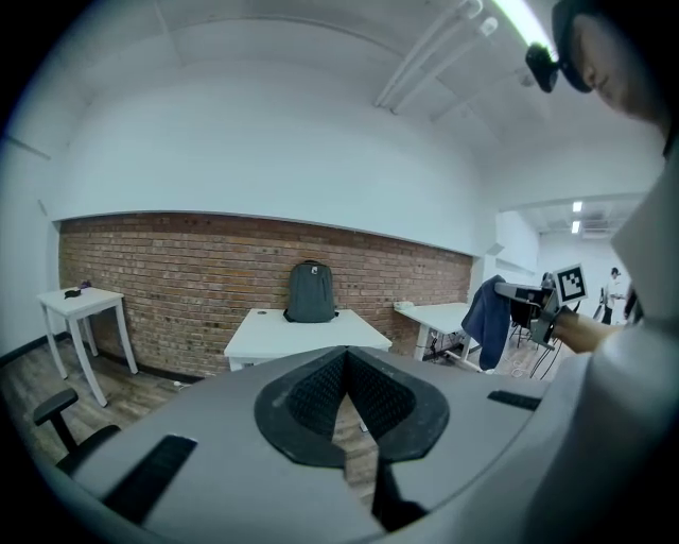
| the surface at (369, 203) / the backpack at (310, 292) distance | 80.5 centimeters. |
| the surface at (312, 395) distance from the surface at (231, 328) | 133.9 centimeters. |
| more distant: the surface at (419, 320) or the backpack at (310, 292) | The surface at (419, 320). |
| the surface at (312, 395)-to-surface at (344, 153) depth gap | 99.9 centimeters. |
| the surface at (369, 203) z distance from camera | 117.8 centimeters. |
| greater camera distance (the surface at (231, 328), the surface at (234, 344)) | The surface at (231, 328). |
